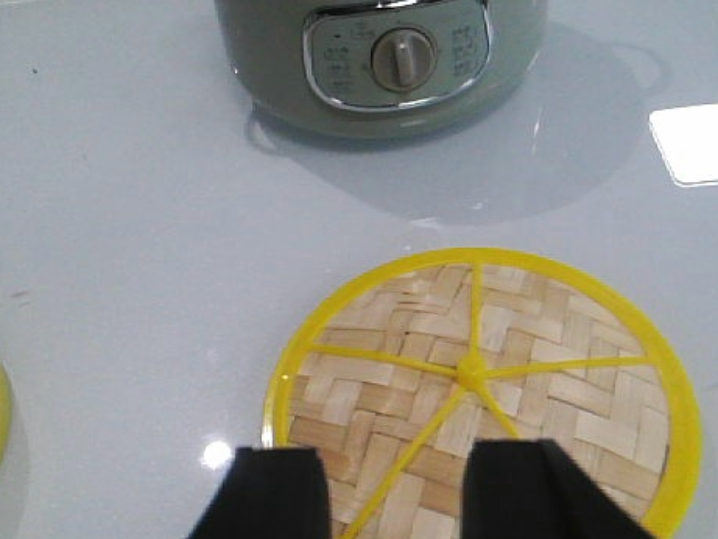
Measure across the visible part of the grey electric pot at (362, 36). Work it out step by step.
Physical size: about 22.2 cm
Opposite edges: (225, 37), (541, 37)
Size in pixels = 541 - 225 = 316 px
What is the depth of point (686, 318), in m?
0.443
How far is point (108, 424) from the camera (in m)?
0.429
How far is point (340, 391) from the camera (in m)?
0.401
